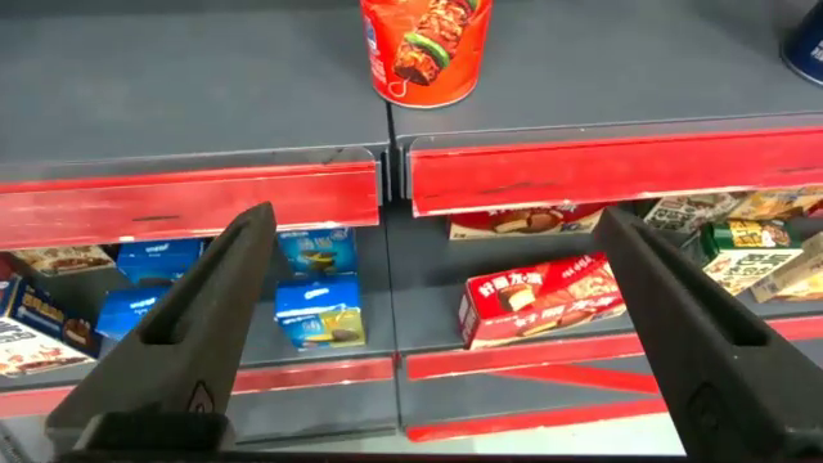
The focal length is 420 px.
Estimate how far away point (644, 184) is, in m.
0.25
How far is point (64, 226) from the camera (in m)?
0.23
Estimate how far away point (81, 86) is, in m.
0.25
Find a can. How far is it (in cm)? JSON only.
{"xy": [425, 32], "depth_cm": 20.5}
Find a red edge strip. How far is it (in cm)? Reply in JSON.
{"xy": [313, 374], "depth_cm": 56.9}
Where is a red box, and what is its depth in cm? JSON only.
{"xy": [527, 301], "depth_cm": 49.7}
